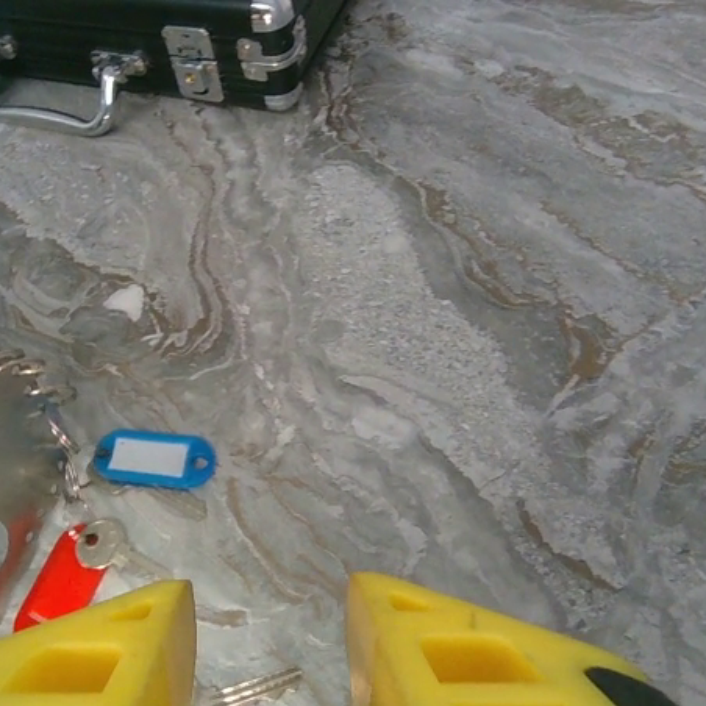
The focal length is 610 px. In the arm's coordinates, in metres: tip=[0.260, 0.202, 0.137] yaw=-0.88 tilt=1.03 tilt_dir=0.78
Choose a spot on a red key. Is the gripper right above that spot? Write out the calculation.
Red key: at (66, 584)
Where the gripper would land: (331, 692)
Gap right in the image ≈ -0.094 m
Gap up in the image ≈ 0.039 m
Image right, in the arm's axes = (cos(yaw), sin(yaw)) = (cos(-0.88), sin(-0.88)) = (0.637, -0.771)
Image up, in the arm's axes = (-sin(yaw), cos(yaw)) = (0.771, 0.637)
Move = gap right × image right + gap up × image up = -0.094 × (0.637, -0.771) + 0.039 × (0.771, 0.637) = (-0.030, 0.097) m
Goal = tip + move = (0.260, 0.202) + (-0.030, 0.097) = (0.230, 0.299) m
Length of the move = √((-0.030)² + 0.097²) = 0.102 m
Lined up (within 0.02 m)? 0.102 ≥ 0.02, so no
